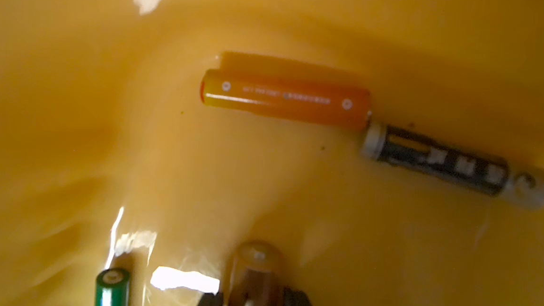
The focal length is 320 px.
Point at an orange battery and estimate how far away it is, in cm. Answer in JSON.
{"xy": [287, 99], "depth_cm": 8.2}
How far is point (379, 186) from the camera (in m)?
0.09
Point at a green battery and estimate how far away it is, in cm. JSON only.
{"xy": [113, 280], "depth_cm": 10.1}
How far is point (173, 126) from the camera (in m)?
0.09
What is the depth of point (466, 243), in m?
0.08
